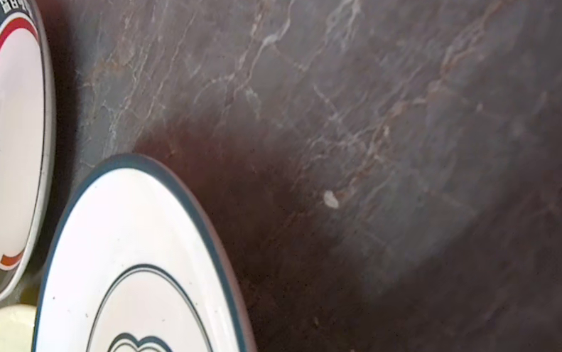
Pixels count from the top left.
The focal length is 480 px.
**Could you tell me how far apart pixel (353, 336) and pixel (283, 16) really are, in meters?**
0.094 meters

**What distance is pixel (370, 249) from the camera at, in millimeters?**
126 millimeters

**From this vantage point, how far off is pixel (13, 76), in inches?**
12.2 inches

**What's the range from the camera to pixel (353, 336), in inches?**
5.0 inches

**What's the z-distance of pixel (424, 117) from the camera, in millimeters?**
121 millimeters

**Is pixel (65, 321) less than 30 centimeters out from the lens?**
yes

